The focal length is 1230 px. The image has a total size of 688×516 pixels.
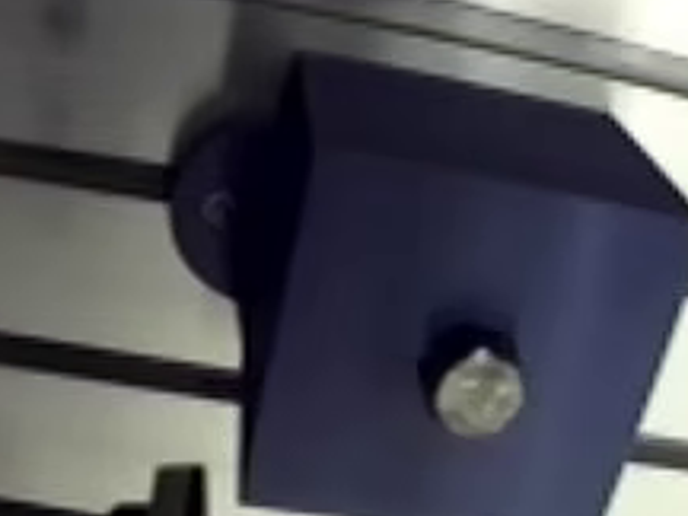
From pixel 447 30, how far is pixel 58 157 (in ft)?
0.313

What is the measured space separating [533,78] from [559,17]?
15 millimetres

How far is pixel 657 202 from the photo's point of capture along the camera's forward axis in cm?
22.2

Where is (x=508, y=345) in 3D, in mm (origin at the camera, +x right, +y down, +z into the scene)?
(30, 16, 223)

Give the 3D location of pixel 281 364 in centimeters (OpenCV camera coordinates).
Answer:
(-1.1, 1.9, 22.3)

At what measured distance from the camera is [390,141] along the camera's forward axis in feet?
0.717

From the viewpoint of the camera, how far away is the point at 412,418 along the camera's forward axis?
0.229 m

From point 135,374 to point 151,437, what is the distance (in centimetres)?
1.7

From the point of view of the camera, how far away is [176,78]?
10.69 inches

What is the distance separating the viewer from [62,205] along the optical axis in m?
0.282

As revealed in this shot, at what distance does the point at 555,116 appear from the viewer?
0.864 feet

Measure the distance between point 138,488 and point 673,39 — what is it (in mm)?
176

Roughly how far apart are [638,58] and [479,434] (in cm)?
10.6

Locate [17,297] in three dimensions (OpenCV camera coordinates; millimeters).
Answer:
(-79, 9, 290)

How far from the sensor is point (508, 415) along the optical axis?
222 millimetres

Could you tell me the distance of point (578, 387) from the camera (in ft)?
0.751

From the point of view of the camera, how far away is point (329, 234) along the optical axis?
0.214 metres

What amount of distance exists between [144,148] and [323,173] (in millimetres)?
80
